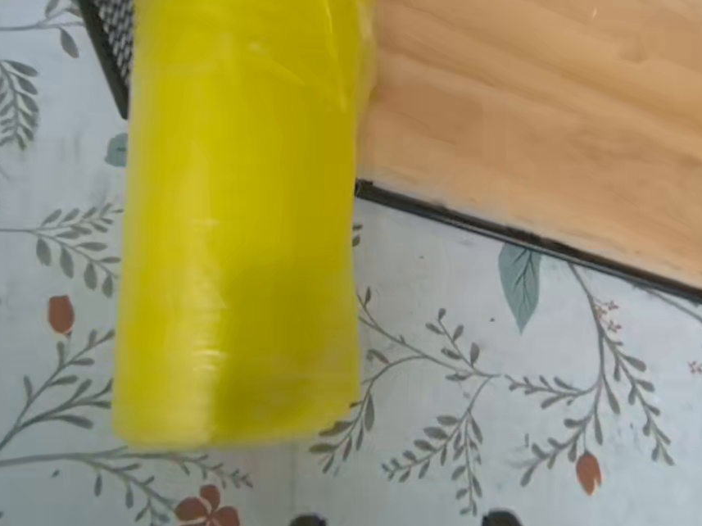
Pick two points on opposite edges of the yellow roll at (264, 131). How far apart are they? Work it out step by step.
Physical size ≈ 4.5 cm
Opposite edges: (130, 126), (355, 135)
Apparent size = √((355 - 130)² + (135 - 126)²) = 225 px
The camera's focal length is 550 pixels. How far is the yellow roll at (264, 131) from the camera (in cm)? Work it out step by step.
Distance = focal length × physical size / apparent size = 550 × 4.5 / 225 = 11.0 cm
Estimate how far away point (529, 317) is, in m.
0.169
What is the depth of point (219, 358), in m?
0.098
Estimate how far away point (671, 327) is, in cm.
17.8
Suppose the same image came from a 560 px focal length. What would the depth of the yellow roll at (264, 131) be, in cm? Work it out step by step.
Distance = focal length × physical size / apparent size = 560 × 4.5 / 225 = 11.2 cm
